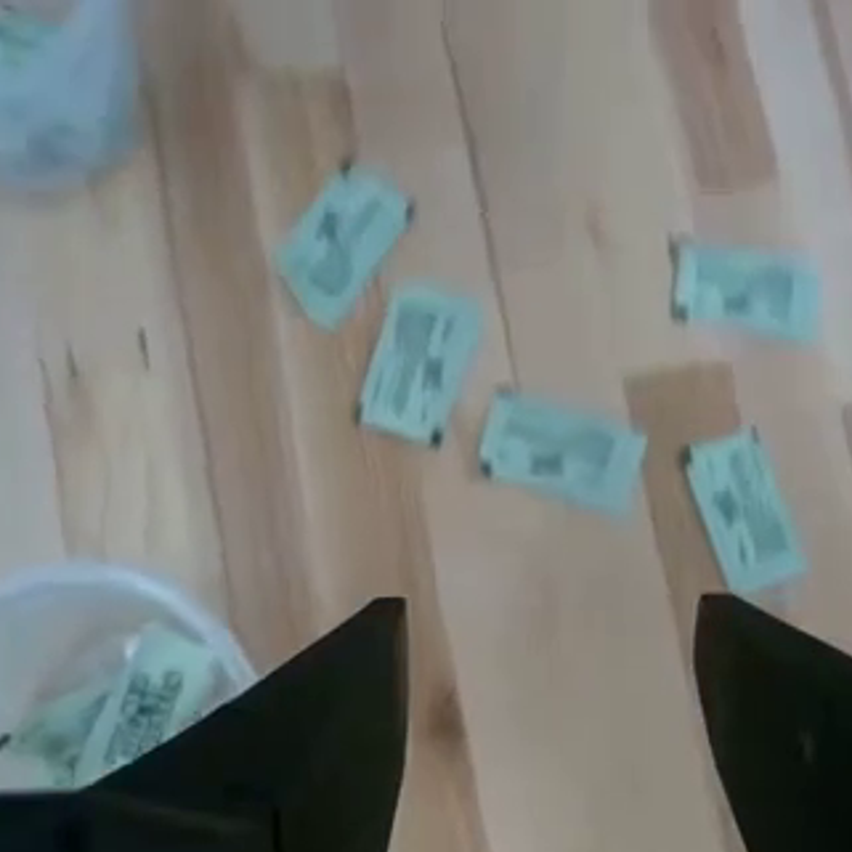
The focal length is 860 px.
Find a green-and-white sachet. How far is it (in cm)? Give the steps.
Pixel: (728, 465)
Edges: (718, 439), (770, 584)
Size in the image = √((770 − 718)² + (584 − 439)²) = 154 px
True size ≈ 6.2 cm
Distance = focal length × true size ÷ size in the image = 860 × 6.2 ÷ 154 = 34.6 cm
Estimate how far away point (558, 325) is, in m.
0.349
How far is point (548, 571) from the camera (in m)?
0.333
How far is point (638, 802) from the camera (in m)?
0.324
